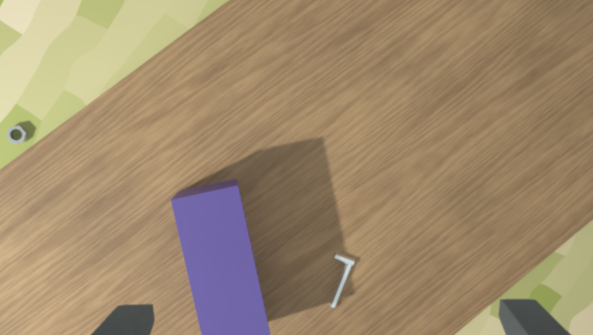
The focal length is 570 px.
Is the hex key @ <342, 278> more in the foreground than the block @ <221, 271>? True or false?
False
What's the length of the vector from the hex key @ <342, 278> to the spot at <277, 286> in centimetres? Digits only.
4.2
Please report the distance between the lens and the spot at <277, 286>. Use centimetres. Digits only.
36.5
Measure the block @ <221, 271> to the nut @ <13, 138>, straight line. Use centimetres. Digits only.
14.6
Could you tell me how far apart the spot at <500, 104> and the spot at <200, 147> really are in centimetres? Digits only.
19.6
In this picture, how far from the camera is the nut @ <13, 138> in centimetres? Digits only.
34.0
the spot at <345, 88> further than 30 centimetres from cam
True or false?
True
